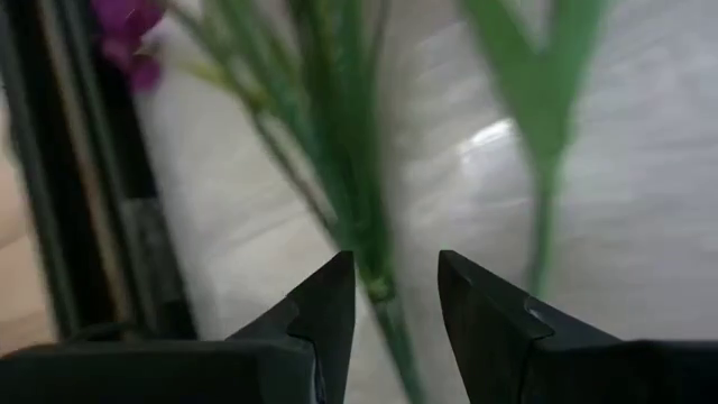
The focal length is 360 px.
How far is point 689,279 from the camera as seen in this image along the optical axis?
0.12 m

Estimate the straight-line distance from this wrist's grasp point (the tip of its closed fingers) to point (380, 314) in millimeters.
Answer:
48

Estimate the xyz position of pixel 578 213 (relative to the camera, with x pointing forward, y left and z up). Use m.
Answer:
(0.126, -0.075, -0.003)

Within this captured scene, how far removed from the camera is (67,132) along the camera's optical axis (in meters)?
0.18

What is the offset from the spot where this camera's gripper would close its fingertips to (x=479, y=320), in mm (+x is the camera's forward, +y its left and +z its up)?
(-34, -14, -5)

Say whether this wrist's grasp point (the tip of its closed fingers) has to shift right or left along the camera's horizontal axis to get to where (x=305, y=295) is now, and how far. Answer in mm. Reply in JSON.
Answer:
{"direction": "left", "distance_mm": 22}

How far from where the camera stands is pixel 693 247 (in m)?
0.12

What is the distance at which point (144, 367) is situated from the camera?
35 mm

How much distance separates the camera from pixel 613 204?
122 millimetres

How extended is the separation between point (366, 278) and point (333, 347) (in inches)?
3.13

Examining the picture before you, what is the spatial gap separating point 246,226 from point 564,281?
0.14 m

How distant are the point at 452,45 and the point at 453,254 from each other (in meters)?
0.09

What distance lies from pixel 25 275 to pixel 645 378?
0.991ft

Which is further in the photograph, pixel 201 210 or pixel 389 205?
pixel 201 210

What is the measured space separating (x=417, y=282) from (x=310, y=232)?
2.03 inches

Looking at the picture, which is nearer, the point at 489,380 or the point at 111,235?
the point at 489,380

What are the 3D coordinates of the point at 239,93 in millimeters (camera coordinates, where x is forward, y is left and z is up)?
(175, 59, 54)

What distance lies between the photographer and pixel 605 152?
0.12 metres

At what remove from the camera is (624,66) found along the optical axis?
0.12 m

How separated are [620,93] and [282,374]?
0.14 meters

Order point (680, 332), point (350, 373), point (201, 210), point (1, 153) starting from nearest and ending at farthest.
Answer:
point (680, 332) → point (350, 373) → point (201, 210) → point (1, 153)

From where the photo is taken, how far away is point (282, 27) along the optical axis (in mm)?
167

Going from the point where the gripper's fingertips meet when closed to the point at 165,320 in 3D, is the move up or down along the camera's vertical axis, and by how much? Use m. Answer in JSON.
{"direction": "down", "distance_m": 0.035}

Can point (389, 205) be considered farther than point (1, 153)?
No

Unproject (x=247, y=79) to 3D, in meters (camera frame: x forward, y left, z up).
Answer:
(0.173, 0.055, 0.061)

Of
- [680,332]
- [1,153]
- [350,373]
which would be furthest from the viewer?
[1,153]

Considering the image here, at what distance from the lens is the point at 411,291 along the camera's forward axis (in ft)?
0.48
